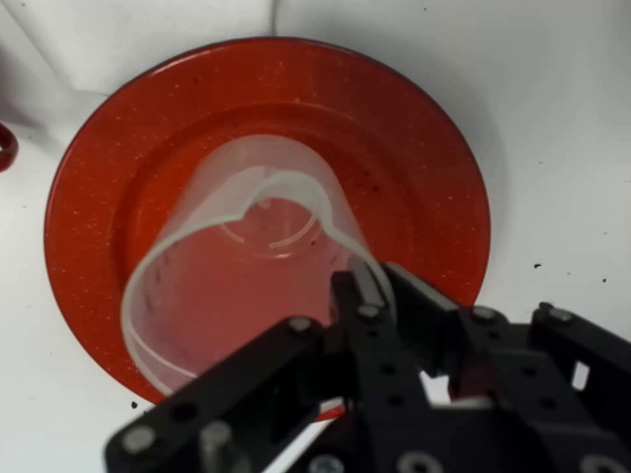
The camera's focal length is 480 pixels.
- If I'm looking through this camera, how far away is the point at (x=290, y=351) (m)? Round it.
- 0.11 meters.
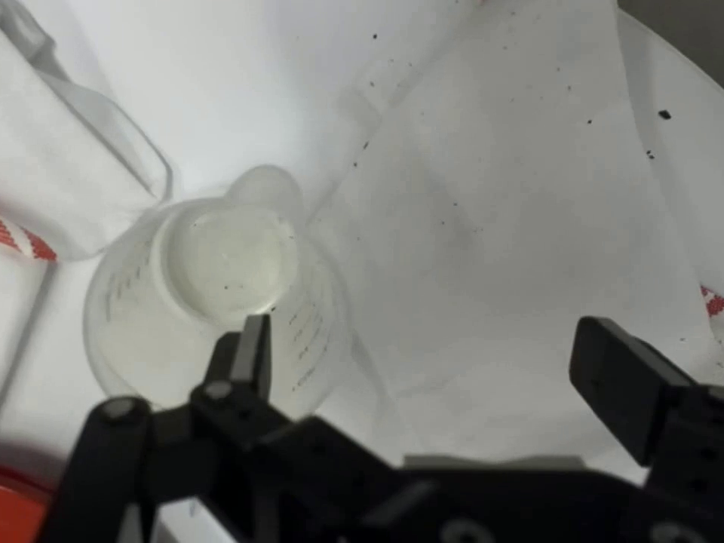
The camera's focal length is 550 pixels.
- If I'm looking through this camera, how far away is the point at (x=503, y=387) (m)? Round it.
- 0.27 meters.
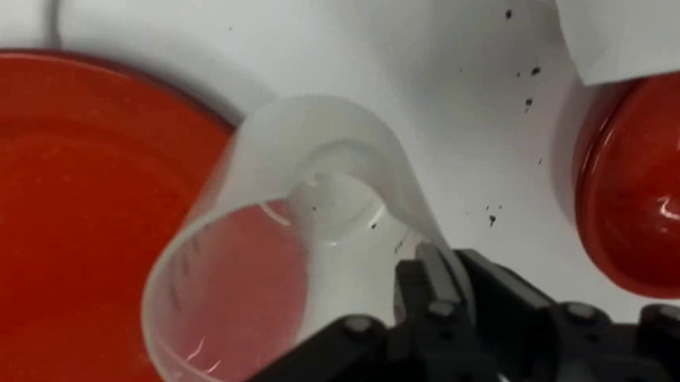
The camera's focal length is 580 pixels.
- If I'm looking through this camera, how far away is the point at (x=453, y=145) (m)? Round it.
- 0.34 meters.
